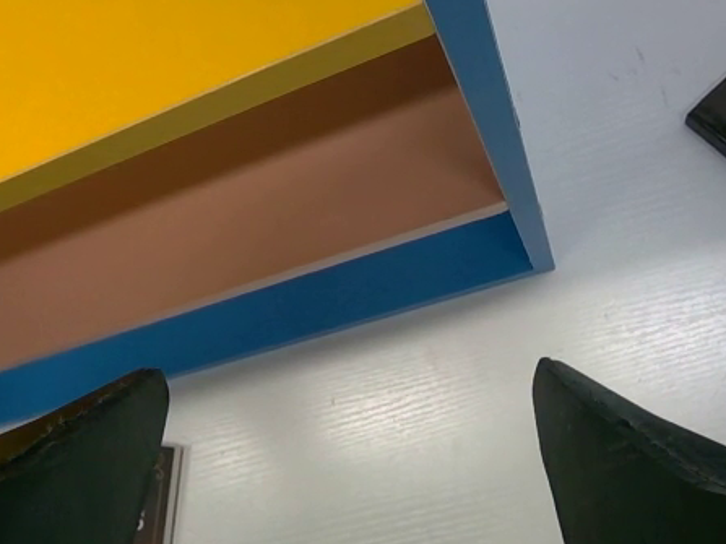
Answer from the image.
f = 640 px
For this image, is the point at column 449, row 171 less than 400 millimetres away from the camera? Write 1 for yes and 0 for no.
1

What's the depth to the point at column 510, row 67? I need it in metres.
The point at column 510, row 67 sits about 0.412 metres away.

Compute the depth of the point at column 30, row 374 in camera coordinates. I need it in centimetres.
Somewhere near 48.1 centimetres.

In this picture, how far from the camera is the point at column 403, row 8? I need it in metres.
It's about 0.131 metres away.

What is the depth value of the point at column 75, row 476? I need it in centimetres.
Somewhere near 10.3 centimetres.

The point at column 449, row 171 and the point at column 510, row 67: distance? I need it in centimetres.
18.6 centimetres or so.

